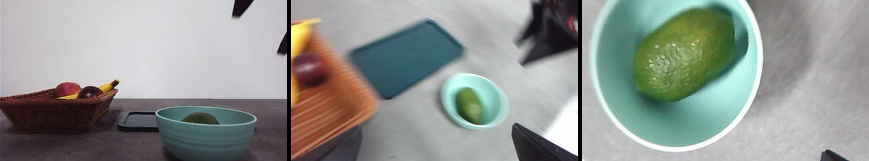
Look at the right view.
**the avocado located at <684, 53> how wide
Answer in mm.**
Around 52 millimetres across.

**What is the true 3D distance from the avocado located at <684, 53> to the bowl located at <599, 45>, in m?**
Straight line: 0.069 metres.

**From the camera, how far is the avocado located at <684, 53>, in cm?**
I'd say 23.8 centimetres.

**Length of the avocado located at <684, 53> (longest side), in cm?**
It comes to about 8.3 centimetres.

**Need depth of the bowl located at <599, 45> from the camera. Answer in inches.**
I'd estimate 10.4 inches.

